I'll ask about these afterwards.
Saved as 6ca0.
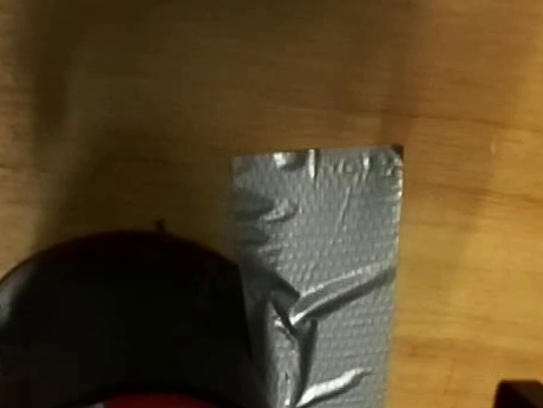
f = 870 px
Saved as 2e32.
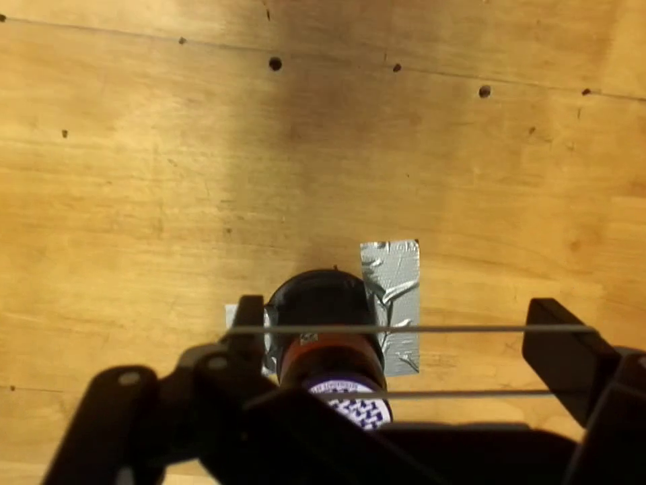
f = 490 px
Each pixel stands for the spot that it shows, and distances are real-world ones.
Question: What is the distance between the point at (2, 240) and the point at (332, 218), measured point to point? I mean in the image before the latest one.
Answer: 9.6 centimetres

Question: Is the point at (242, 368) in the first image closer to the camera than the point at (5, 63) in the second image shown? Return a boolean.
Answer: true

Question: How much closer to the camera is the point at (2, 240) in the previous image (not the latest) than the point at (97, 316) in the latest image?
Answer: 17.1 centimetres

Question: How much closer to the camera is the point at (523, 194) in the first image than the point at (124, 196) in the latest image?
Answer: 11.3 centimetres

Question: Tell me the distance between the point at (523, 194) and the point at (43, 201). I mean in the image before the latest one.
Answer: 13.8 centimetres

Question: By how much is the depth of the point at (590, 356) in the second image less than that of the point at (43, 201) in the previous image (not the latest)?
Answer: 11.4 centimetres

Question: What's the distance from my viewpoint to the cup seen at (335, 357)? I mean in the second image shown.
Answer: 30.2 centimetres

